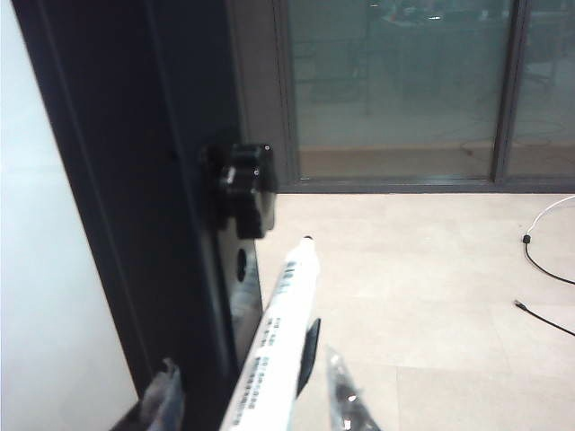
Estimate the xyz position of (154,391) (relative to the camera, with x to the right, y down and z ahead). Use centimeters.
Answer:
(-2.9, 3.7, 8.5)

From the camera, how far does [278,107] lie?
5.327 feet

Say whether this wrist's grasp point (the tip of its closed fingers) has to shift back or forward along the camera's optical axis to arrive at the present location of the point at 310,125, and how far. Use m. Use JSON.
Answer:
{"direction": "forward", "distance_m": 1.569}

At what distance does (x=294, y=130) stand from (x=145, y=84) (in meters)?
1.626

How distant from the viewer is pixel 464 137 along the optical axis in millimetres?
1686

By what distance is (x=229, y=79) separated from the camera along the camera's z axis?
0.100 meters

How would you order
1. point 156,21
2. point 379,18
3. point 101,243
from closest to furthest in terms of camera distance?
point 156,21 → point 101,243 → point 379,18

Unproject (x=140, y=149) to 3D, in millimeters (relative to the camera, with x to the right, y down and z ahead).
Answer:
(-28, -12, 76)

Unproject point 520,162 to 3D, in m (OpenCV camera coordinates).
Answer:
(0.958, -0.219, 1.726)

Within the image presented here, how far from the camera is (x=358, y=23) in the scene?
149.4cm

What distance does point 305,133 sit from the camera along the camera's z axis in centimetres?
168.2

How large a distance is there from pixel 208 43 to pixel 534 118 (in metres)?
1.865

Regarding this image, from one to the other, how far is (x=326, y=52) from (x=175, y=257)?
1.580 metres

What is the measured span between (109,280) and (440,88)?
169.2 centimetres

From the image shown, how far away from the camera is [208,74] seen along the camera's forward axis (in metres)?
0.087

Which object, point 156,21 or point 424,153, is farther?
point 424,153

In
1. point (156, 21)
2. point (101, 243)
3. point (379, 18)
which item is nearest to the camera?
point (156, 21)

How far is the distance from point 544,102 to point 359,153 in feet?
2.409

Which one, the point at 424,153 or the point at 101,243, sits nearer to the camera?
the point at 101,243

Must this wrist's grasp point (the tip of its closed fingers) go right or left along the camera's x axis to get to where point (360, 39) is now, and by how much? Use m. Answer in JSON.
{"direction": "right", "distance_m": 0.260}

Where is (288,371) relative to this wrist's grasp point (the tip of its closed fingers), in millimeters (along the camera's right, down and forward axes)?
(8, 3, 8)

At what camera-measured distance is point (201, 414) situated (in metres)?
0.108

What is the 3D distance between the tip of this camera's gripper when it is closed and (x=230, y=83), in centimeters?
7.0

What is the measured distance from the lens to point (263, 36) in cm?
150.3

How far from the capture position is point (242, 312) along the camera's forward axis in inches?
4.32

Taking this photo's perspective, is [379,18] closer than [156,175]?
No

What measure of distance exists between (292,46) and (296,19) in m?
0.091
